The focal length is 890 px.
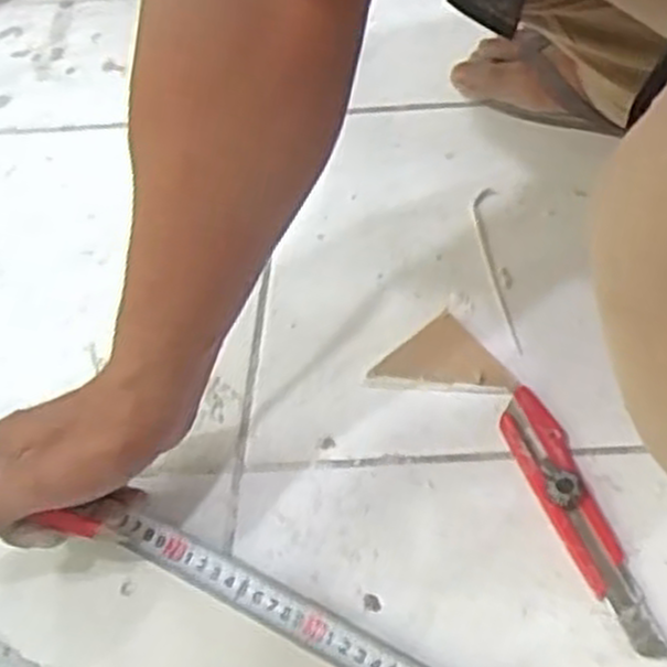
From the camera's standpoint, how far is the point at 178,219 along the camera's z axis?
44.2 centimetres

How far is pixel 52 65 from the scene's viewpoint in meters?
0.78

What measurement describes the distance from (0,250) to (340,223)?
0.815 feet

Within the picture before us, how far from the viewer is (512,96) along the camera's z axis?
65.1 centimetres

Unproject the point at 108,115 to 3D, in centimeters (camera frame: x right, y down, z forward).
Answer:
(-17.4, -17.8, 76.6)

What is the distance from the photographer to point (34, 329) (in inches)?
26.54

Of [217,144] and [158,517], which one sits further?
[158,517]

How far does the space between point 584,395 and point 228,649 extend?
0.26 metres

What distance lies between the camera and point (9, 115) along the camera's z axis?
776 mm

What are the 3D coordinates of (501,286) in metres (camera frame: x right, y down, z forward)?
(0.116, -0.033, 0.595)

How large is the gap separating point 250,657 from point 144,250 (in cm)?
22.7

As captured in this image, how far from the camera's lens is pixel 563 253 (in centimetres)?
60.3

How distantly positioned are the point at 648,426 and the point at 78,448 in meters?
0.32

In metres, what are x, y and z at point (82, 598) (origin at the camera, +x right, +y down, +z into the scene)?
(-0.134, 0.148, 0.543)

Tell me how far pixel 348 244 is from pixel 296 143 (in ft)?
0.71

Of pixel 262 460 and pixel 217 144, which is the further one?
pixel 262 460

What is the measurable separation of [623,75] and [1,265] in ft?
1.51

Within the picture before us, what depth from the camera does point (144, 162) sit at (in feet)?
1.43

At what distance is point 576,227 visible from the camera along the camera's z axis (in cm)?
61.1

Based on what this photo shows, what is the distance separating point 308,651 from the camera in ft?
1.65
